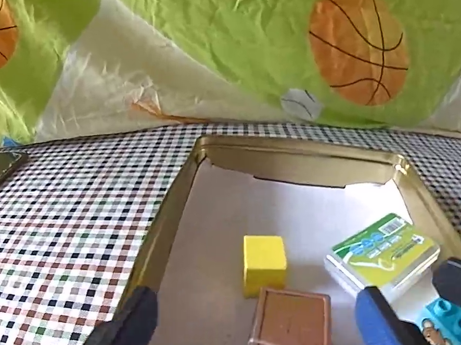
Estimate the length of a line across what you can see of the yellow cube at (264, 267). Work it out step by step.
Actual size: about 2.5 cm
Endpoints: (243, 267), (286, 267)
Apparent size = 286 - 243 = 43 px
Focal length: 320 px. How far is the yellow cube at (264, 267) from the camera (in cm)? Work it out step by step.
Distance from the camera = focal length * actual size / apparent size = 320 * 2.5 / 43 = 18.6 cm
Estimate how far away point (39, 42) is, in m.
0.29
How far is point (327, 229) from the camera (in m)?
0.25
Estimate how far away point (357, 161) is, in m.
0.28
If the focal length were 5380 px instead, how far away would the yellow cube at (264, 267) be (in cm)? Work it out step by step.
Distance from the camera = focal length * actual size / apparent size = 5380 * 2.5 / 43 = 312.8 cm
